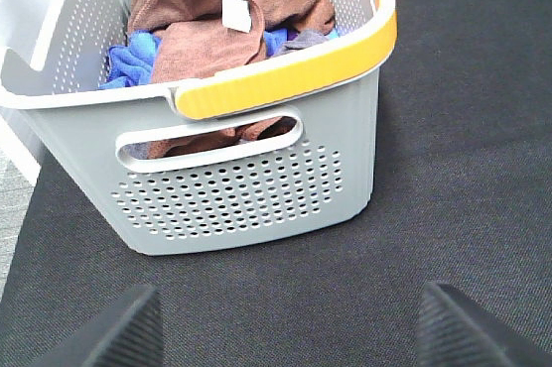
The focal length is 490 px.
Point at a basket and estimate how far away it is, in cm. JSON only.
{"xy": [300, 182], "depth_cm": 37.4}
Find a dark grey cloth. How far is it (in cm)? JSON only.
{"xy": [291, 333], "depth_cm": 38.0}
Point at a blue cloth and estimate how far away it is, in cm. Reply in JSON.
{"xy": [132, 62], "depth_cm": 48.9}
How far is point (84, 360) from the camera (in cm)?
8.3
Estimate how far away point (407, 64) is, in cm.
56.7
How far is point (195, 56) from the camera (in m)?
0.457
